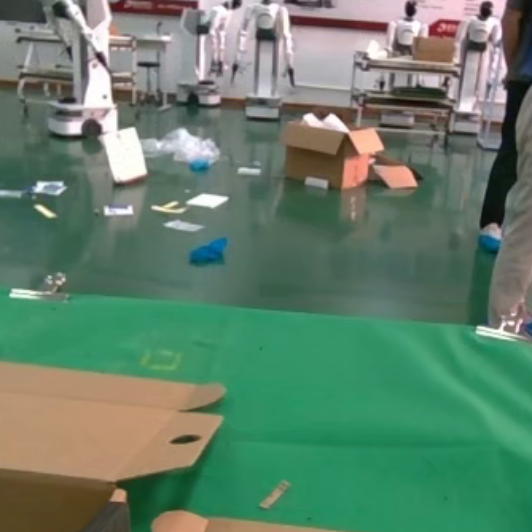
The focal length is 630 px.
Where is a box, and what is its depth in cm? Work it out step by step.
Location: (319, 153)
Edges: (286, 153), (370, 159)
Span in the image = √((370 - 286)² + (159 - 153)²) = 84 px
Physical span ≈ 60.8 cm
Distance = focal length · physical span / span in the image = 630 · 60.8 / 84 = 456.0 cm
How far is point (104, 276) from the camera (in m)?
2.740
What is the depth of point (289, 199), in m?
4.117
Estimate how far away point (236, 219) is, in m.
3.660
